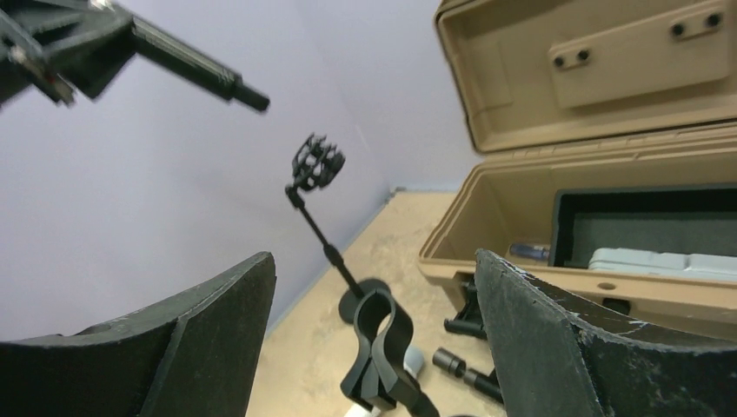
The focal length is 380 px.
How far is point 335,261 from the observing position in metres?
0.67

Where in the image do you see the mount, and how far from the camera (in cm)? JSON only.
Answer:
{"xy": [316, 161], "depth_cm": 57.7}

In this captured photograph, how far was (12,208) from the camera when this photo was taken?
578 millimetres

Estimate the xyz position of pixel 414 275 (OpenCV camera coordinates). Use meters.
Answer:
(0.075, 0.121, 0.737)

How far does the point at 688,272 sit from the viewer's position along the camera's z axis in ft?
1.08

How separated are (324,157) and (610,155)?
39.7cm

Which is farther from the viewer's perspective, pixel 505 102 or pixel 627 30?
pixel 505 102

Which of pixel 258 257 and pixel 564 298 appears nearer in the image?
pixel 564 298

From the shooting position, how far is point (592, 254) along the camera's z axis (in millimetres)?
511

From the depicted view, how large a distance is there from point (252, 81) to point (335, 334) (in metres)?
0.56

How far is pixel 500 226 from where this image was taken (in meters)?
0.63

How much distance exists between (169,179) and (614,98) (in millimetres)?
747

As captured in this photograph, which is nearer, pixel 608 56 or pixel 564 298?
pixel 564 298

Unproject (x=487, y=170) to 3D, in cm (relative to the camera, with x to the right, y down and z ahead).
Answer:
(17.5, -6.8, 59.3)

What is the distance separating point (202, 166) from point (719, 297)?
79.3cm

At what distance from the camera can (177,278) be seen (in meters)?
0.74

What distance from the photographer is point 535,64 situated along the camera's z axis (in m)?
0.52

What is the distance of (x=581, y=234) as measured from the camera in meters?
0.53
